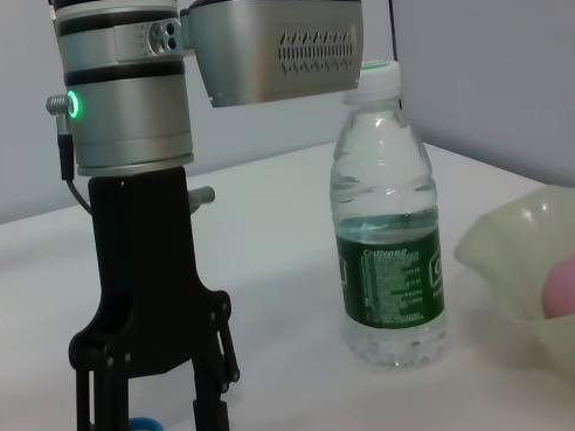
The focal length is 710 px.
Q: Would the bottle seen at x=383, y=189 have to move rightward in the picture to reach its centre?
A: no
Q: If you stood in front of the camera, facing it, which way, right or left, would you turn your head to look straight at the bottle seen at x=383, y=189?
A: left
